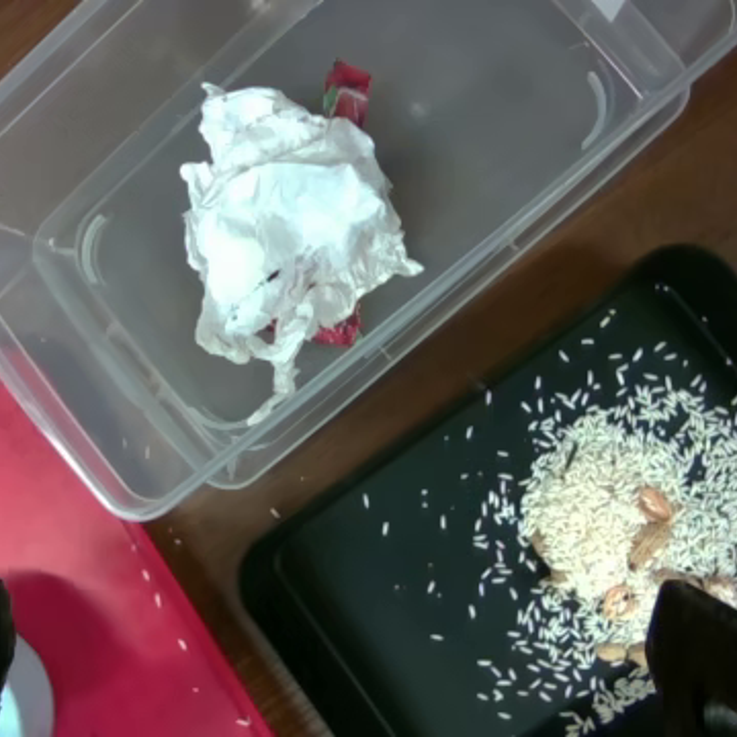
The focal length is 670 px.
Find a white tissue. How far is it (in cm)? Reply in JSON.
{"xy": [291, 218], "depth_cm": 31.2}
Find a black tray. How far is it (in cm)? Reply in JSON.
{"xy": [347, 613], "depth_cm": 34.9}
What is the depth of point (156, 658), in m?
0.36
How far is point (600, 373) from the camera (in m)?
0.33
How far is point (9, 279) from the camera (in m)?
0.32
